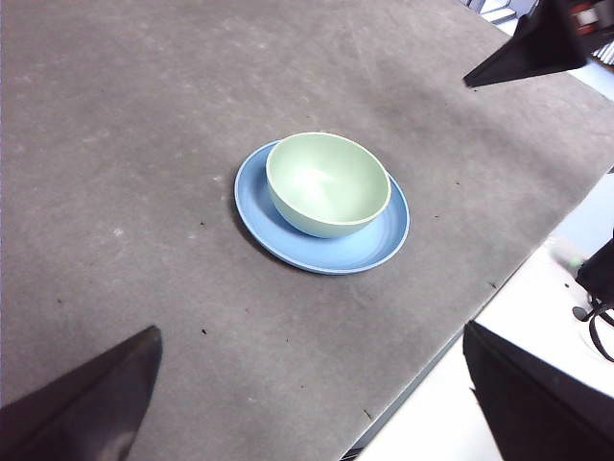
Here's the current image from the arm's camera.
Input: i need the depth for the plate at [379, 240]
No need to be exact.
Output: approximately 48 centimeters
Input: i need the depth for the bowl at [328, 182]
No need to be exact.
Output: approximately 52 centimeters
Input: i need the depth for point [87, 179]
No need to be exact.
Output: approximately 46 centimeters
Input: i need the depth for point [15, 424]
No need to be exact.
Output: approximately 7 centimeters
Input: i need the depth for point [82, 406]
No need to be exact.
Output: approximately 9 centimeters
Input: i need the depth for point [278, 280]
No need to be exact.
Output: approximately 43 centimeters
